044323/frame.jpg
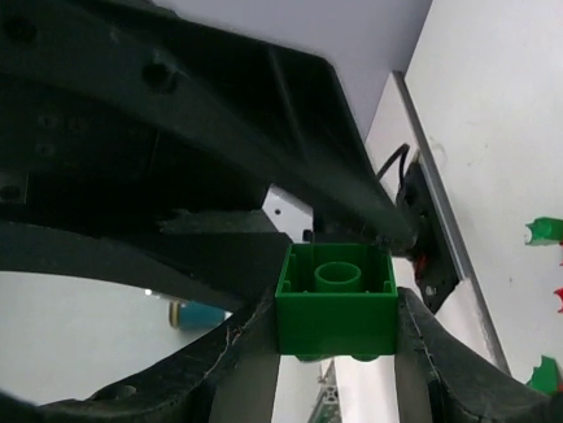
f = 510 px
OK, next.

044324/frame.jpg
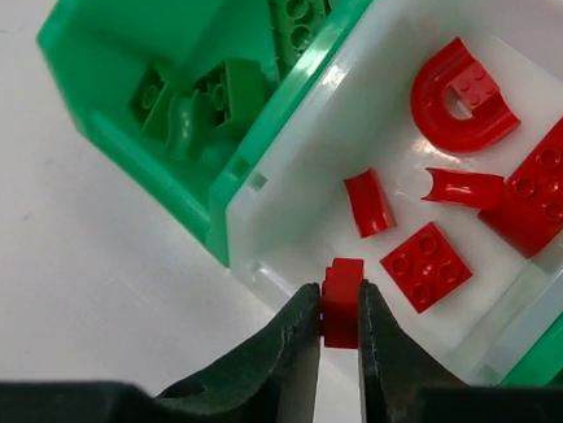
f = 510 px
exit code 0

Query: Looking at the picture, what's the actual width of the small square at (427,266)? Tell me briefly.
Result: Approximately 3.2 cm.
